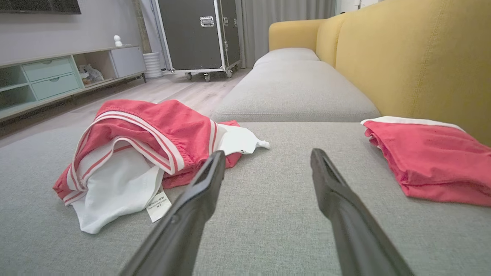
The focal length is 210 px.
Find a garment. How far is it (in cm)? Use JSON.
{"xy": [146, 140], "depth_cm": 26.0}
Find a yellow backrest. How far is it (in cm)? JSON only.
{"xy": [438, 46], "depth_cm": 48.9}
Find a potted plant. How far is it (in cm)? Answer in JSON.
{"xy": [151, 66], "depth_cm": 307.5}
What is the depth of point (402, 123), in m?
0.34
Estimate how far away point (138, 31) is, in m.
3.17
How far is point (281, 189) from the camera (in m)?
0.26
